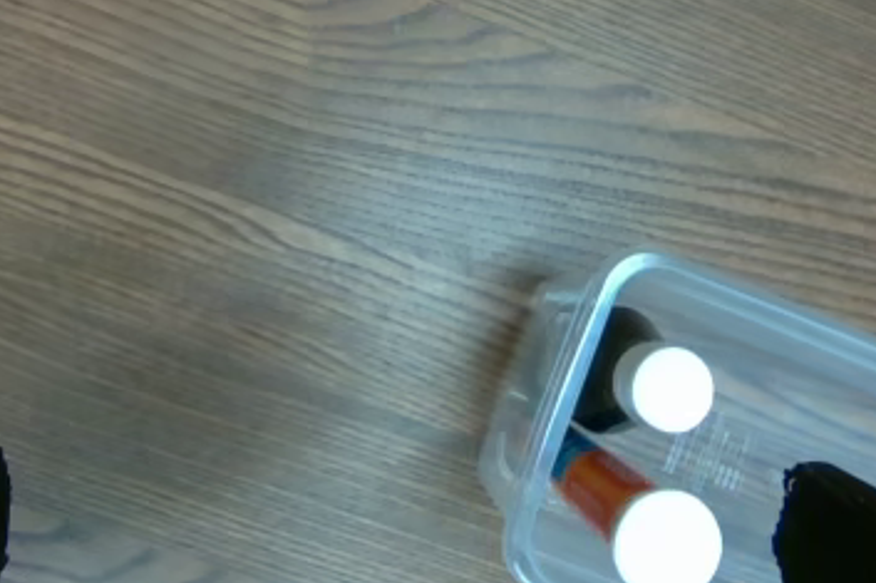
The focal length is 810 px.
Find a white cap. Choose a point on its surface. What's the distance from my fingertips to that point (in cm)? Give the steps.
Where the fingertips would meet: at (382, 491), depth ≈ 9.5 cm
White cap: at (666, 537), depth ≈ 25.0 cm
Forward = object depth - fingertip depth = 25.0 - 9.5 = 15.5 cm
Right of the fingertips ≈ 8.7 cm
Down from the fingertips ≈ 6.9 cm
Straight-line distance = √(forward² + right² + down²) = √(15.5² + 8.7² + 6.9²) = 19.1 cm
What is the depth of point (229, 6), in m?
0.379
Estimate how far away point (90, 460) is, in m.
0.359
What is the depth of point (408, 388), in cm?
37.9
